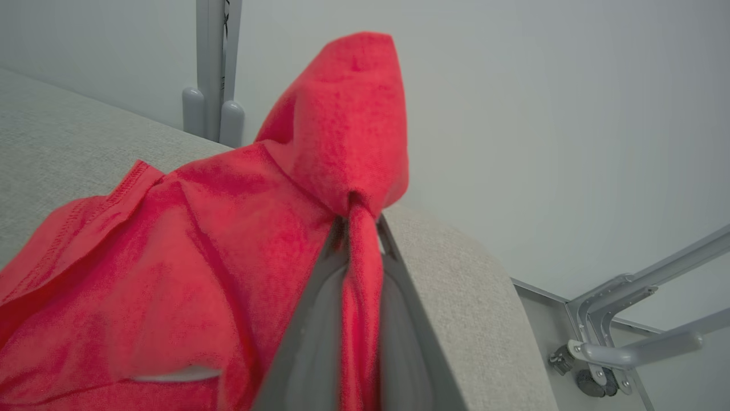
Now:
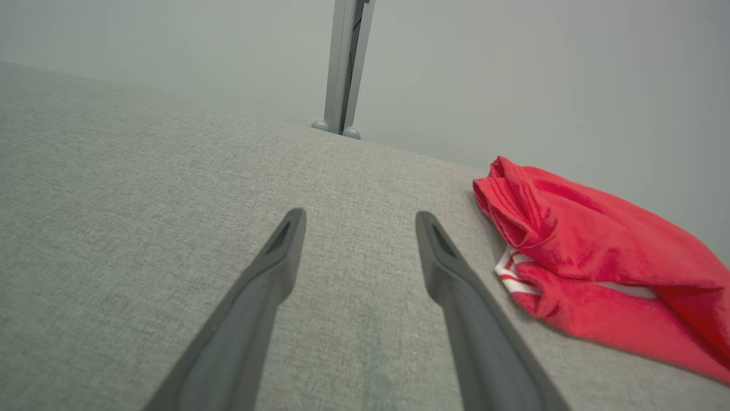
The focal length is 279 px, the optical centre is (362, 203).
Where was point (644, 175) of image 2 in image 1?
[525, 186]
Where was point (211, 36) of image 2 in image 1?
out of view
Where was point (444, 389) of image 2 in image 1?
out of view
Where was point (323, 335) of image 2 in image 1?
out of view
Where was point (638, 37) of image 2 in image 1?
[535, 44]
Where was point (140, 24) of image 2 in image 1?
out of view
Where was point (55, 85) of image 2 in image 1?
out of view
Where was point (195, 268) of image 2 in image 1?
out of view
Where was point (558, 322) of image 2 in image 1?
out of view
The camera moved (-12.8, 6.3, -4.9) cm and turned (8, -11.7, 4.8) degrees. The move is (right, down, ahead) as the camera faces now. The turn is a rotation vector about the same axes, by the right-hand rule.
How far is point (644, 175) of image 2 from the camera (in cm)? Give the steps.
Same point in image 1: (525, 186)
Lens distortion: too large to triangulate
Depth by eye ≈ 53.0 cm
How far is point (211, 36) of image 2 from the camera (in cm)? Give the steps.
Same point in image 1: out of view, so can't triangulate
Depth by eye ≈ 53.7 cm
